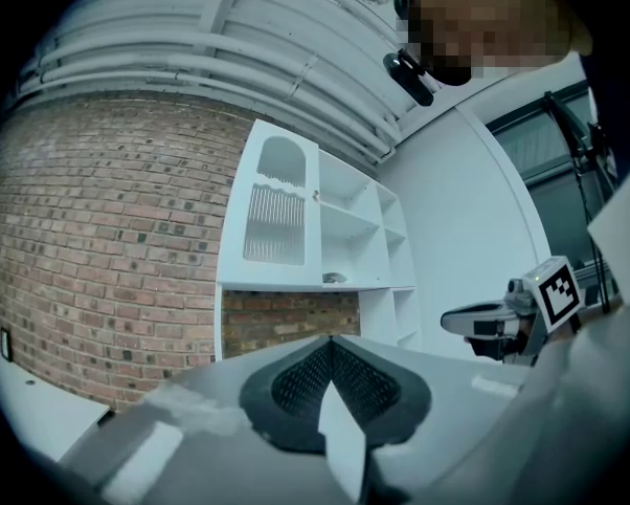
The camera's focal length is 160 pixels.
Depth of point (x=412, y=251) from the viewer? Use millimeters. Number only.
1131
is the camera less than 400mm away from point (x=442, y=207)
no
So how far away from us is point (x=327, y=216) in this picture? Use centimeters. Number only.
68.1
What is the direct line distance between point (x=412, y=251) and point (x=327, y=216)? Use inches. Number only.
34.3
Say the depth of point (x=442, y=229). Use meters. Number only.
0.944
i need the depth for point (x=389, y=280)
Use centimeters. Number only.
70.4
